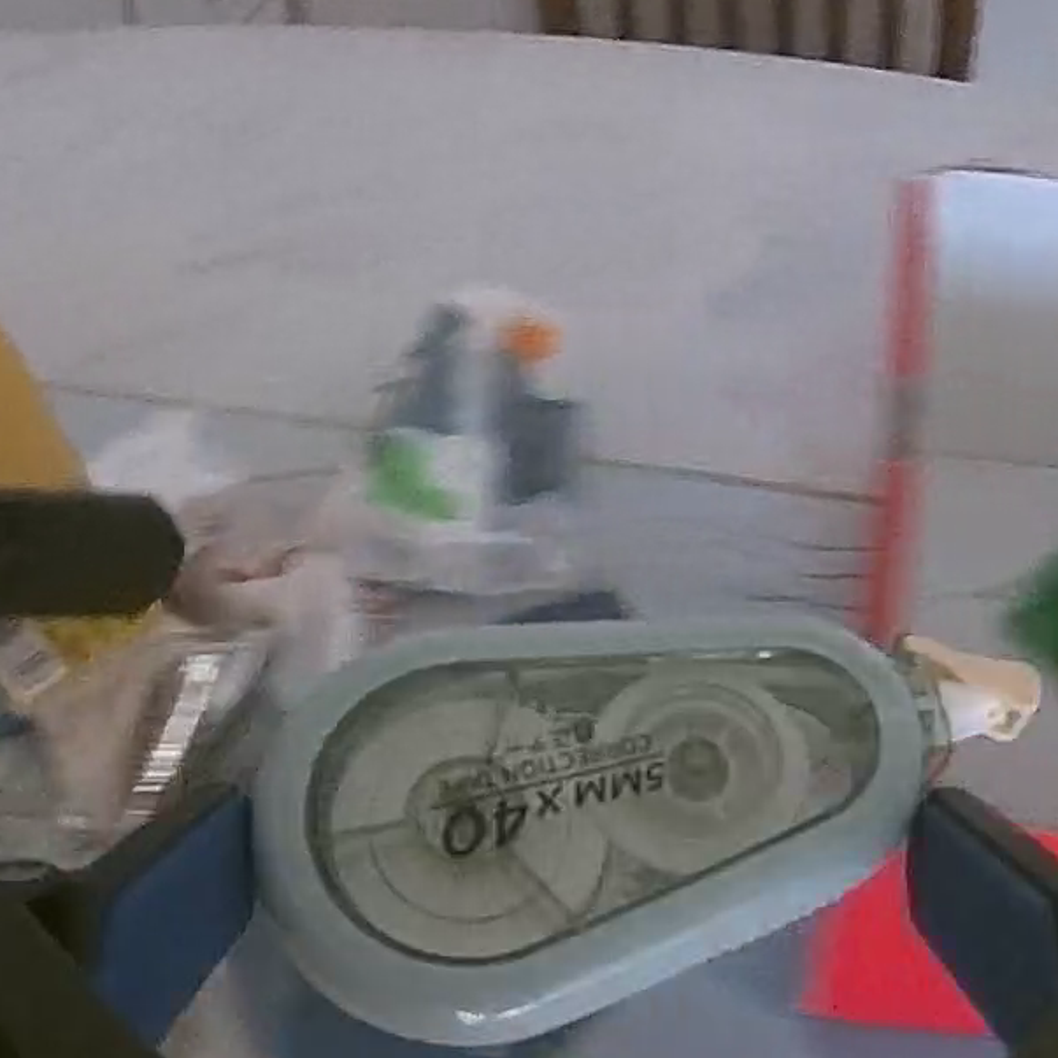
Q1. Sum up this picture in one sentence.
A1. A gripper has a correction tape dispenser between its jaws, above a pale, cluttered surface blurred by motion.

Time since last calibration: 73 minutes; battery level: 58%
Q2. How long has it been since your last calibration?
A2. 73 minutes

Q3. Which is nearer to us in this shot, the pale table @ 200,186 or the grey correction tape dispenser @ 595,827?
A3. The grey correction tape dispenser

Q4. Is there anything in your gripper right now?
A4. Yes, a pale grey-green correction tape dispenser is between my jaws.

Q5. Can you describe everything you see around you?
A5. A pale grey-green correction tape dispenser with a clear window fills the lower part of my view, between my gripper's jaws. Behind it is a pale surface with a blurry dark, white and green item that has an orange spot, along with some clear plastic packaging on the left. On the right there is a white object with a red edge, a bit of something green, and a bright red item lower down.

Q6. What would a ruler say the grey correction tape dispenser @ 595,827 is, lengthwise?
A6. ~70 millimeters

